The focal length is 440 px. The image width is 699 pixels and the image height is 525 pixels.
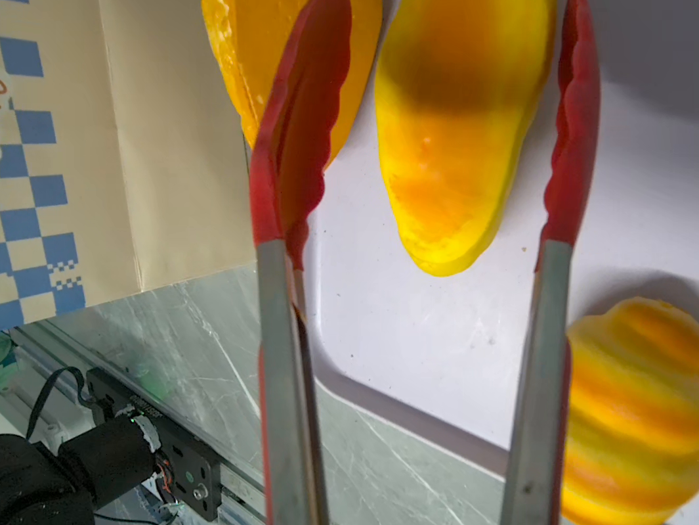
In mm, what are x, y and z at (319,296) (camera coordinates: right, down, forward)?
(-15, 20, 265)

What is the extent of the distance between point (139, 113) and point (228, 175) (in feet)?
0.176

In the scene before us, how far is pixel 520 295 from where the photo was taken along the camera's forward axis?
0.187 meters

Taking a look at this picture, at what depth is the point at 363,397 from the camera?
0.831 feet

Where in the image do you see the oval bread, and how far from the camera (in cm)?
[459, 119], 15.0 cm

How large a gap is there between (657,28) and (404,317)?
0.501ft

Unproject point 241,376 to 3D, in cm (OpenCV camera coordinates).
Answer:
(-7.8, 8.1, 34.2)

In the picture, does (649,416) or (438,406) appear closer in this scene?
(649,416)

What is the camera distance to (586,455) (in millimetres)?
135

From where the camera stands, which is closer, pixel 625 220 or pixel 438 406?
pixel 625 220

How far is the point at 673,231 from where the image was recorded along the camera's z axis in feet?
0.481

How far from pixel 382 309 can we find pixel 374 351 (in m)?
0.026

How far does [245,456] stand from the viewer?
0.364m

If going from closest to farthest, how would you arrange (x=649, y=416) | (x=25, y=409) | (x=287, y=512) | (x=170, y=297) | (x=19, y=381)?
(x=287, y=512) < (x=649, y=416) < (x=170, y=297) < (x=25, y=409) < (x=19, y=381)

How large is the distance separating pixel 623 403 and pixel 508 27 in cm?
11.9

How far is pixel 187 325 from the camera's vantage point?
0.371 metres

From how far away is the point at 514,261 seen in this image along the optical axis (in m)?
0.186

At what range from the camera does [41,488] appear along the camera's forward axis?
34.6cm
